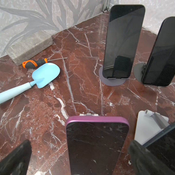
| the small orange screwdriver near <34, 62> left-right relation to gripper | left |
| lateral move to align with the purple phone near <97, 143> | right by 0.024 m |
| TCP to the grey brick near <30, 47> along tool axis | 0.313 m |
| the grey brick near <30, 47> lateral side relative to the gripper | left |
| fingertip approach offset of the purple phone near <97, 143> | 0.017 m |
